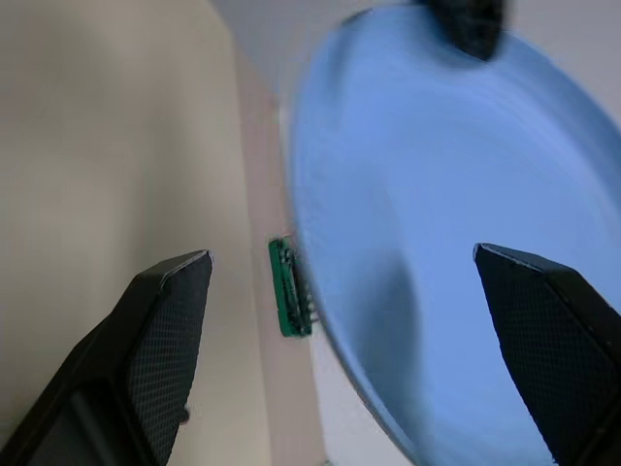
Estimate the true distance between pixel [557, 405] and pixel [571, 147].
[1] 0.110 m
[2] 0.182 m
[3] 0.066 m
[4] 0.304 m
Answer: 2
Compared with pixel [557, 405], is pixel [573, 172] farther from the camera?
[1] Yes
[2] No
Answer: 1
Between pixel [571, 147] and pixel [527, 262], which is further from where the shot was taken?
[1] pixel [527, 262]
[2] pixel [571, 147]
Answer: 2
